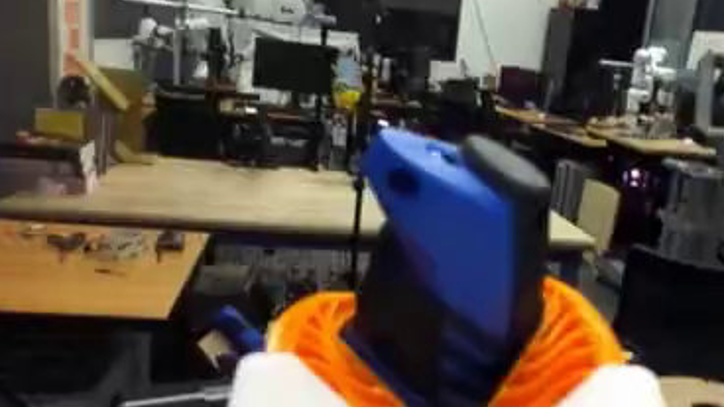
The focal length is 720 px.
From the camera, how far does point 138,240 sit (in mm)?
1965

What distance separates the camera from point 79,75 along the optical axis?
338.8cm

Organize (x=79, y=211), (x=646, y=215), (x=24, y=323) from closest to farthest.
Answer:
1. (x=24, y=323)
2. (x=79, y=211)
3. (x=646, y=215)

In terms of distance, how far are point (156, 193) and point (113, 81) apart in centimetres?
77.1

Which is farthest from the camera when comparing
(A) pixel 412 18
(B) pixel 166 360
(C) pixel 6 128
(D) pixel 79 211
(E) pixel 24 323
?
(A) pixel 412 18

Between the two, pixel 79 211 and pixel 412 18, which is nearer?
pixel 79 211

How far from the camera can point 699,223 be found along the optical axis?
151.66 inches

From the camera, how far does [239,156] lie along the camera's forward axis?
3.403 meters

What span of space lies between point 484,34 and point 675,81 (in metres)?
2.047

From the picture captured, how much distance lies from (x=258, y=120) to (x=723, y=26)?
4220 millimetres

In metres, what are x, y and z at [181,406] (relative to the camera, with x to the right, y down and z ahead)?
(-0.071, 0.081, 0.291)

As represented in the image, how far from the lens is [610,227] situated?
174.72 inches

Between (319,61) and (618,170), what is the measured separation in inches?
85.70

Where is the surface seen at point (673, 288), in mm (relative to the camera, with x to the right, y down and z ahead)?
(771, 208, 1708)

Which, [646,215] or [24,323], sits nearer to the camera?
[24,323]

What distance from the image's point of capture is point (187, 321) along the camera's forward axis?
1690mm

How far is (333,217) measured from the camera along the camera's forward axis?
2.500 meters

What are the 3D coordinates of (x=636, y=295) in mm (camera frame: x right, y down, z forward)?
(708, 238, 1790)

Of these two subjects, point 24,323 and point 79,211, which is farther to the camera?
point 79,211

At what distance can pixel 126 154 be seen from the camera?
10.463ft

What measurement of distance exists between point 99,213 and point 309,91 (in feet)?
9.392

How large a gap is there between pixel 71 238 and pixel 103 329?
1.821ft

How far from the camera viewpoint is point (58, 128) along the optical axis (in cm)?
270.3
